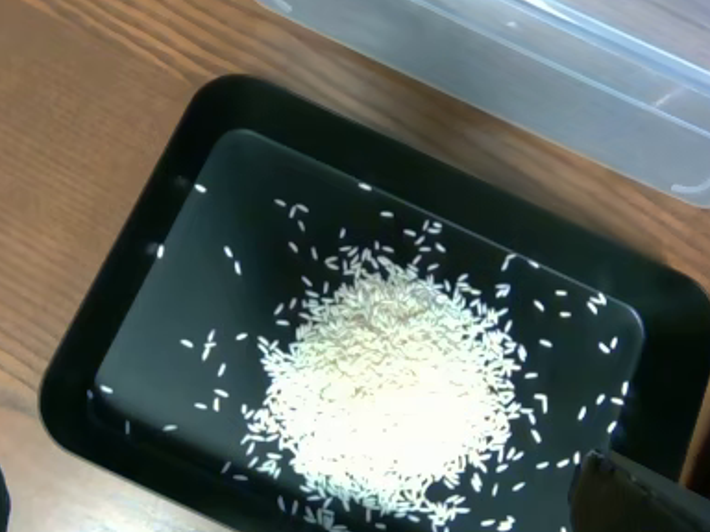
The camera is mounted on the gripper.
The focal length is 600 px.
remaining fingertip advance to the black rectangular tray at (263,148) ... 24.2 centimetres
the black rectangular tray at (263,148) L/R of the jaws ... left
